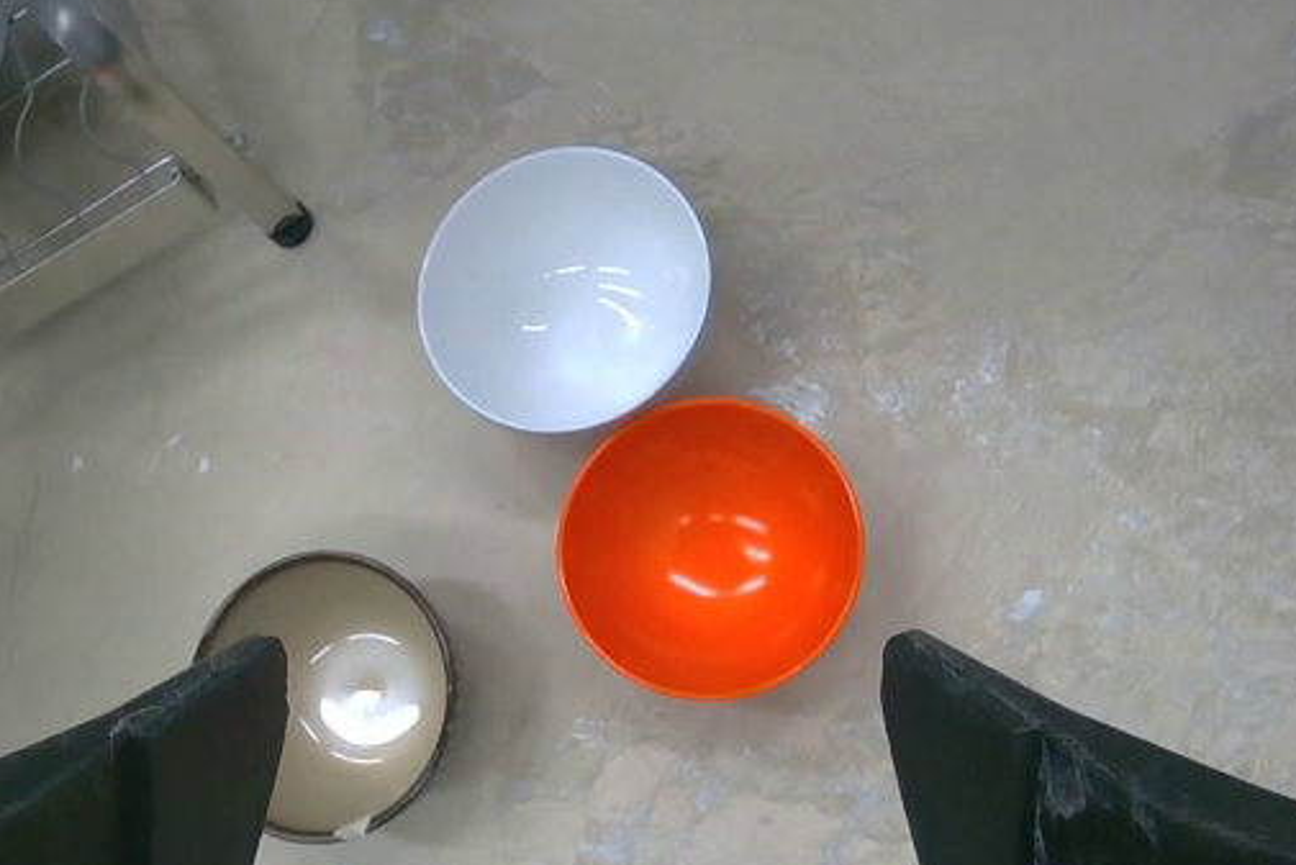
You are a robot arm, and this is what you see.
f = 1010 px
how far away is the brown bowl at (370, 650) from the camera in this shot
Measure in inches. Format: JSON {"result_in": 17.7}
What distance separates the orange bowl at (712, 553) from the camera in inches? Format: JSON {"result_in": 16.0}
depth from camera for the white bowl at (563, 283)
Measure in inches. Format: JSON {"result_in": 16.9}
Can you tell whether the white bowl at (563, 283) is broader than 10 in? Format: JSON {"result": false}
